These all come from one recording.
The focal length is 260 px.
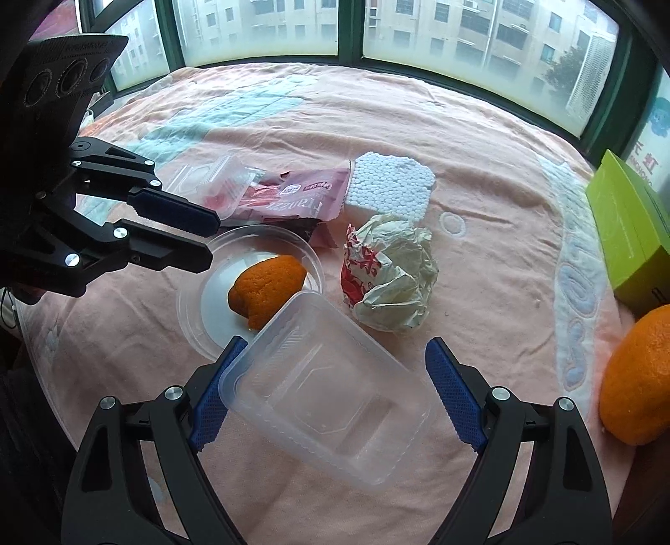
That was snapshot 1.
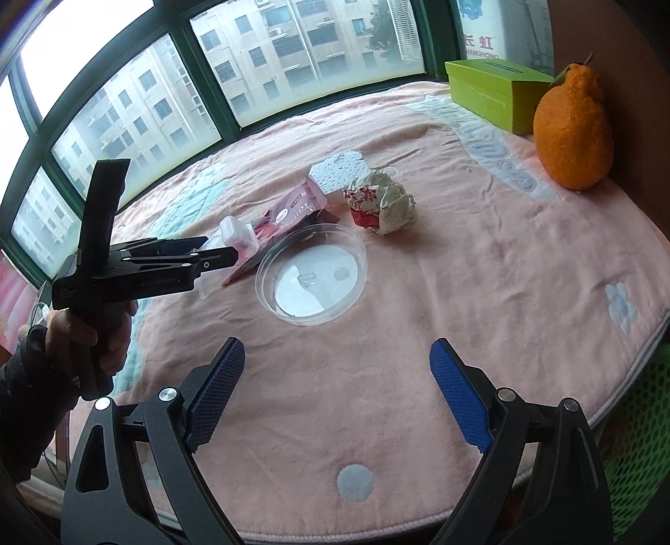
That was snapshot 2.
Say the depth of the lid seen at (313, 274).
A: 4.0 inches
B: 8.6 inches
B: 8.6 inches
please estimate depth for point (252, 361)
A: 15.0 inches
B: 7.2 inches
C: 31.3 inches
B: 7.2 inches
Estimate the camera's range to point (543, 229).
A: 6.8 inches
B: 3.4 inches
A: 6.8 inches
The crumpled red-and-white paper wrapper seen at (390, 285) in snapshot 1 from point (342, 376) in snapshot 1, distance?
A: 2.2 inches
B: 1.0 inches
A: 2.2 inches
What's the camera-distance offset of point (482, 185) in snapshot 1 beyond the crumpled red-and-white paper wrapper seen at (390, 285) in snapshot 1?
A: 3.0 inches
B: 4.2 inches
B: 4.2 inches
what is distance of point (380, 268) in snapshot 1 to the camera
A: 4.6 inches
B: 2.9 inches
A: 4.6 inches
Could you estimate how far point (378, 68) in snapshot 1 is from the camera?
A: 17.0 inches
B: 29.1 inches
A: 17.0 inches
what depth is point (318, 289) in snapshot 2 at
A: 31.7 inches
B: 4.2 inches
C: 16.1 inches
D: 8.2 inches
D: 8.2 inches
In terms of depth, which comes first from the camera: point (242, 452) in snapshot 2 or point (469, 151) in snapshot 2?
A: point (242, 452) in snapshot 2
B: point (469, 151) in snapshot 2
A: point (242, 452) in snapshot 2
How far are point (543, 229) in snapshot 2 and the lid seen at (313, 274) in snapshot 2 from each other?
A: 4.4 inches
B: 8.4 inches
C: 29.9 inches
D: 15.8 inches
B: 8.4 inches
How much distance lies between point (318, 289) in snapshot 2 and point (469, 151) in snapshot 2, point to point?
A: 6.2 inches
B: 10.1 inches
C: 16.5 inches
B: 10.1 inches
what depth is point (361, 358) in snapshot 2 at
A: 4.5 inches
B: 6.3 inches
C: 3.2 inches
B: 6.3 inches
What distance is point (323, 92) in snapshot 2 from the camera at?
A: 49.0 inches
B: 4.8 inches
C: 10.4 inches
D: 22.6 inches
D: 22.6 inches
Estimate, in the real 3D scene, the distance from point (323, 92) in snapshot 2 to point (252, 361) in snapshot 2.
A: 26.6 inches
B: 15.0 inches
A: 26.6 inches
